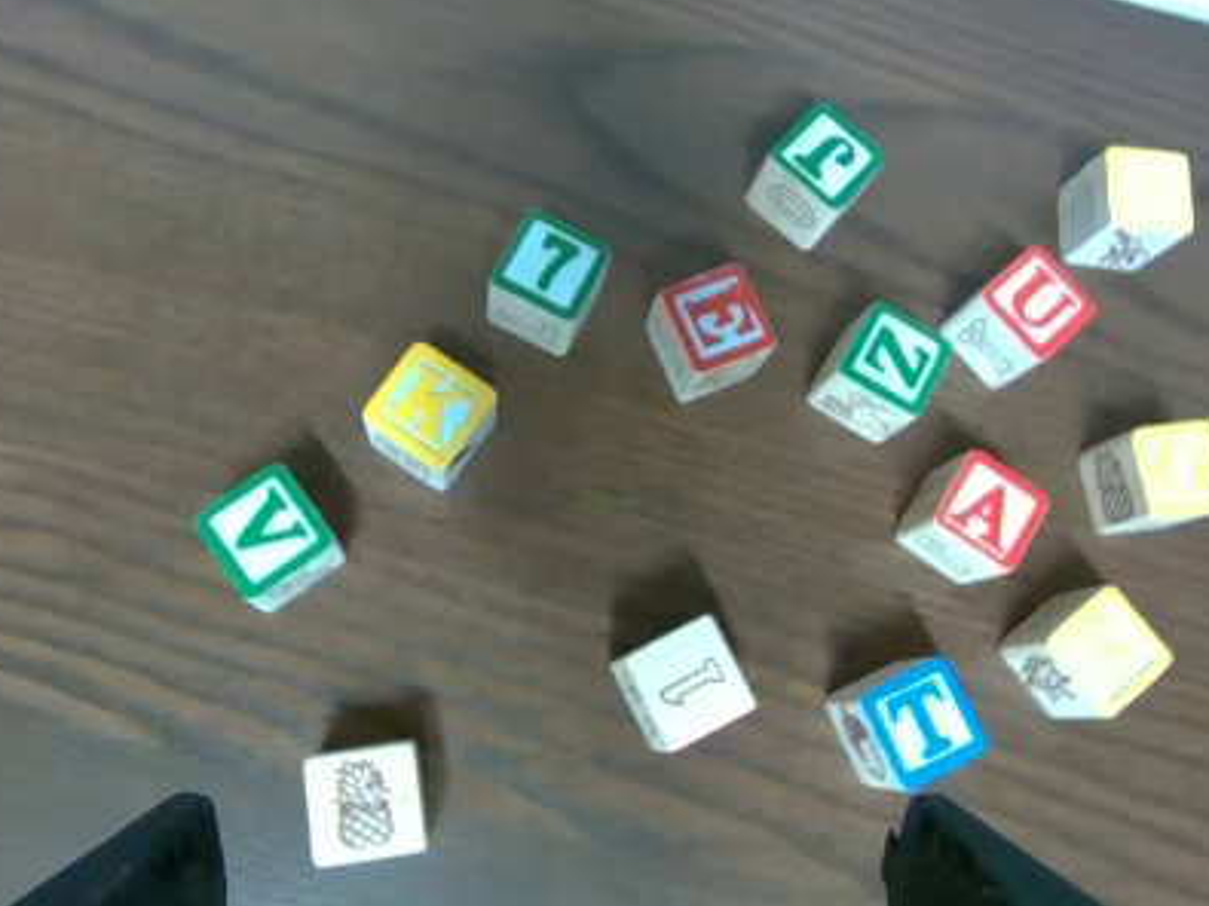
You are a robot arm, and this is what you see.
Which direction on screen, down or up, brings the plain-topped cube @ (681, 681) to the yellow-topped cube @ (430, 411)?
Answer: Up.
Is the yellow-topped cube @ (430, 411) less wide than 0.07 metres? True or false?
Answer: True.
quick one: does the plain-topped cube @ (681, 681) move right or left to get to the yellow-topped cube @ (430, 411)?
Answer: Left.
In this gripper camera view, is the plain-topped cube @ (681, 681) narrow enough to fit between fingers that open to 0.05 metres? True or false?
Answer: True.
